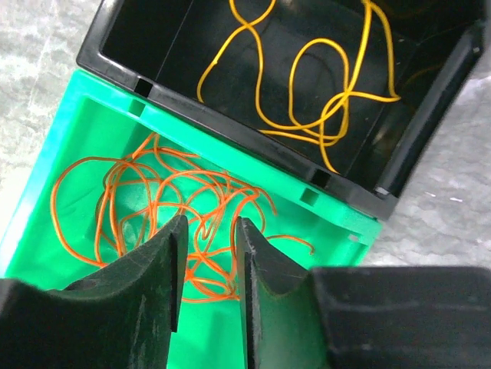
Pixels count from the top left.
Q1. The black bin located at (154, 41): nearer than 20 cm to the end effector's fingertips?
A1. yes

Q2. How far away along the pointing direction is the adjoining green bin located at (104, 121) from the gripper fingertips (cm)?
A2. Approx. 6.0 cm.

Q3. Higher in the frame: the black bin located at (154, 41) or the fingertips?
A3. In the frame, the black bin located at (154, 41) appears higher than the fingertips.

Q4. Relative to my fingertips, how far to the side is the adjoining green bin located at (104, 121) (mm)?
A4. Roughly 60 mm left.

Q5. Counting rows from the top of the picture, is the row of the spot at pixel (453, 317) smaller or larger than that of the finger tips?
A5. The row number is larger for the spot at pixel (453, 317).

